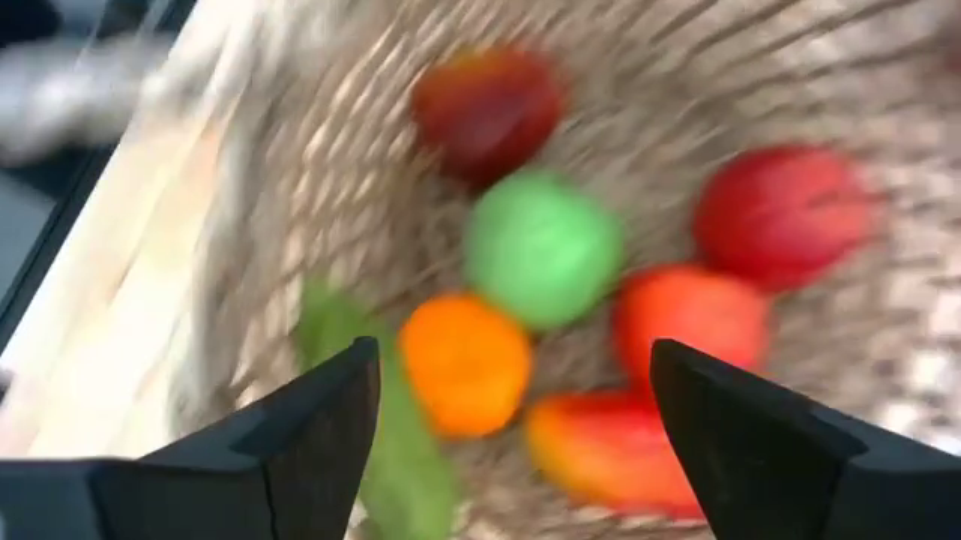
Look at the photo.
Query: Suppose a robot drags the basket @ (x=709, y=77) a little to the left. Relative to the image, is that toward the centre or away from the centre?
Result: toward the centre
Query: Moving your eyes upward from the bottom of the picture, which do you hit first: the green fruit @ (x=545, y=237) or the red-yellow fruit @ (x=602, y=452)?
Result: the red-yellow fruit
